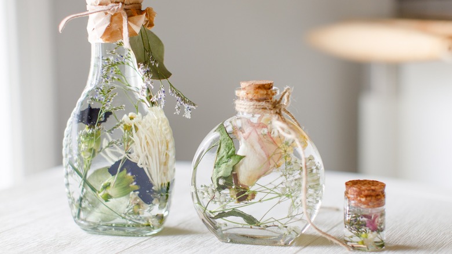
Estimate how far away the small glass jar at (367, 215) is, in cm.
66.9
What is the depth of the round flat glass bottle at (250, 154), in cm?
67.4
